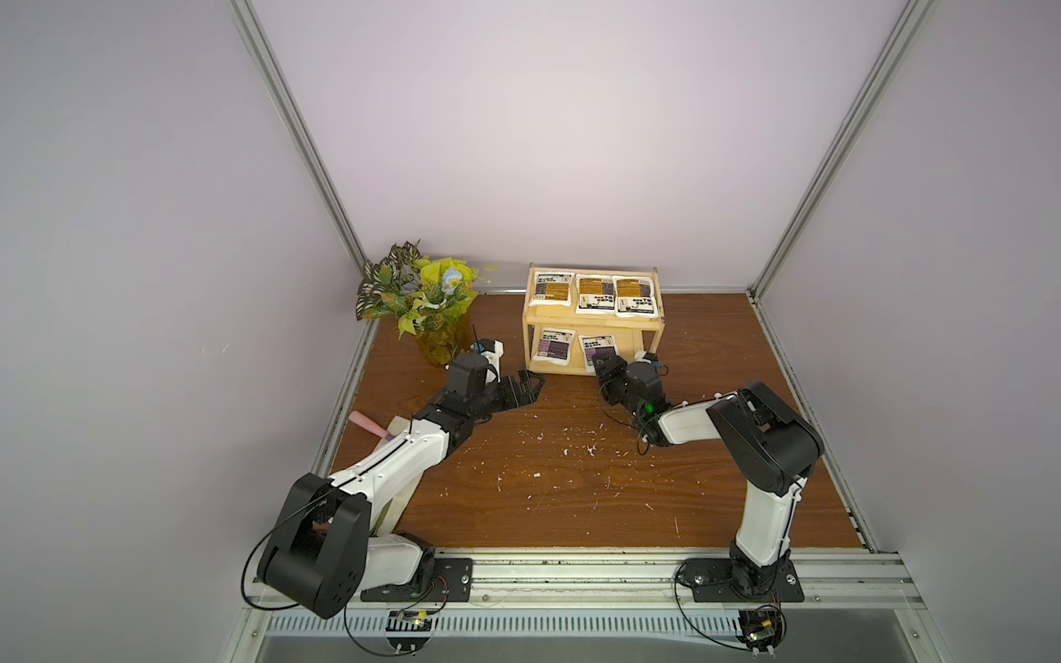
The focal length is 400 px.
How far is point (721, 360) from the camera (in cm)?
108.7
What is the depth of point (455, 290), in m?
0.906
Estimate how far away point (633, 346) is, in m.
1.083
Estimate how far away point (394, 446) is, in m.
0.544
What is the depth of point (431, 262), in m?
1.000
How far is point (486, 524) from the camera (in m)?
0.826
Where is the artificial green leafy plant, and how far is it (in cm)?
(403, 285), 101.9 cm
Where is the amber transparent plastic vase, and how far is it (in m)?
(440, 338), 1.079 m
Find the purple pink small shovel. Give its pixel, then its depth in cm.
(367, 423), 94.6 cm
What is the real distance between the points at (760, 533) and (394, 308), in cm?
80.2
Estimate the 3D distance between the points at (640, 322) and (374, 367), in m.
0.723
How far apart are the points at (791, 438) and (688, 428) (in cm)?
16.7
